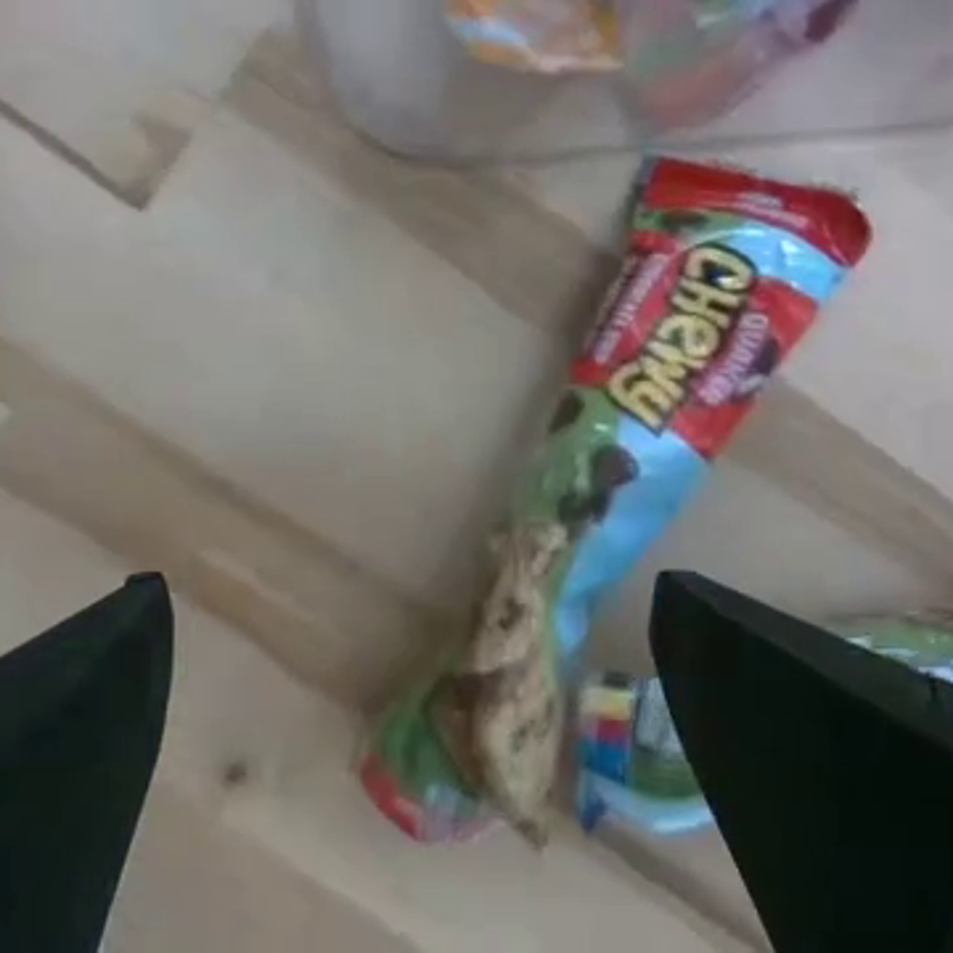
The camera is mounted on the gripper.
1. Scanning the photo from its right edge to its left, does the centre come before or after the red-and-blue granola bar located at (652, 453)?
After
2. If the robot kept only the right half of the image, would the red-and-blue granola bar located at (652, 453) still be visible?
Yes
